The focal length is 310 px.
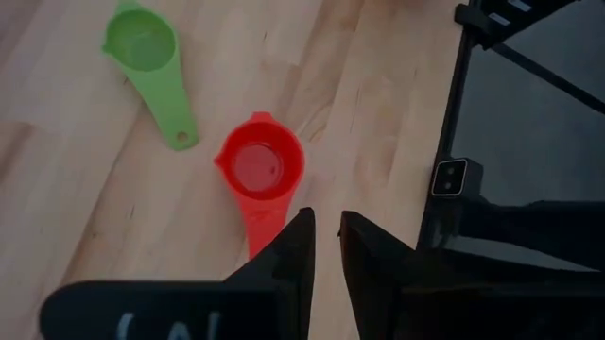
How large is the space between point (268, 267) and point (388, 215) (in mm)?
314

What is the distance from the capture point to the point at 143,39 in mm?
294

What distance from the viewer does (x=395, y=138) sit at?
0.376 m

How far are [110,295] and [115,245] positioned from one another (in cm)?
28.9

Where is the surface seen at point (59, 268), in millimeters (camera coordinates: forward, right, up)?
(262, -212, -82)

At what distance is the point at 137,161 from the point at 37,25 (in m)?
0.153

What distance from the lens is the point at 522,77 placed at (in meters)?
1.720

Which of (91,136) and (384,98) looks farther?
(384,98)

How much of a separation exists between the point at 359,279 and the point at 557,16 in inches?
101.57

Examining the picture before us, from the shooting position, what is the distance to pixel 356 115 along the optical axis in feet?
1.194

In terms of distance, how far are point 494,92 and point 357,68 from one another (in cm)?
162.4

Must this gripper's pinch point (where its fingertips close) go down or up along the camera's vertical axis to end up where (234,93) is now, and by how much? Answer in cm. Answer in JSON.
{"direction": "up", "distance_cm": 10.5}

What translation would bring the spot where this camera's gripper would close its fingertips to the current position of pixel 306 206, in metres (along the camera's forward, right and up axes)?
(0.223, -0.008, -0.016)

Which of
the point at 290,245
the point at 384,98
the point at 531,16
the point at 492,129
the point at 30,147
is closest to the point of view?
the point at 290,245

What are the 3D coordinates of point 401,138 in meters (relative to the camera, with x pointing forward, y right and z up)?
(0.378, 0.120, 0.044)

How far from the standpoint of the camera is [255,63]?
336 millimetres

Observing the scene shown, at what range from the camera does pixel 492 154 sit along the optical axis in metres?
1.578

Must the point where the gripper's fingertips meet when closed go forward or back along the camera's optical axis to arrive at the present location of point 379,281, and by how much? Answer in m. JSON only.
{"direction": "back", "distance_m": 0.040}

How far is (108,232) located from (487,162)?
1704mm

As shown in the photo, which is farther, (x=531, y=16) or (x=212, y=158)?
(x=531, y=16)

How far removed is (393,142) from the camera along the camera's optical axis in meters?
0.374

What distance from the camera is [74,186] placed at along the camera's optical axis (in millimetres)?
272

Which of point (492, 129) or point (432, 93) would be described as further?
point (492, 129)

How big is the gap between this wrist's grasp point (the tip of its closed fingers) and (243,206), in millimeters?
171

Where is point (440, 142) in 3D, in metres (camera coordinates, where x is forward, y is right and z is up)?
(0.395, 0.176, 0.041)

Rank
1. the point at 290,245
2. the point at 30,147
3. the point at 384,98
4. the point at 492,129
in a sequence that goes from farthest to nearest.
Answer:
the point at 492,129, the point at 384,98, the point at 30,147, the point at 290,245

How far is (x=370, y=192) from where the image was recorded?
1.170 feet
